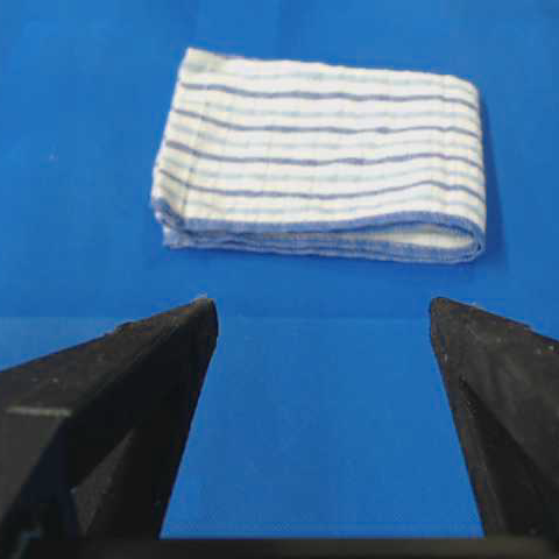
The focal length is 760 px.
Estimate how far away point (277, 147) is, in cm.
42.6
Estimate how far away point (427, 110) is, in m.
0.442
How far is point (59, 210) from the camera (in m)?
0.406
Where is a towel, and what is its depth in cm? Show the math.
Position in the image: (320, 155)
Edge pixels: (160, 147), (484, 166)
Size in the image = √((484 − 160)² + (166 − 147)²) = 325 px
Physical size ≈ 17.7 cm
Distance = focal length × physical size / size in the image = 760 × 17.7 / 325 = 41.4 cm
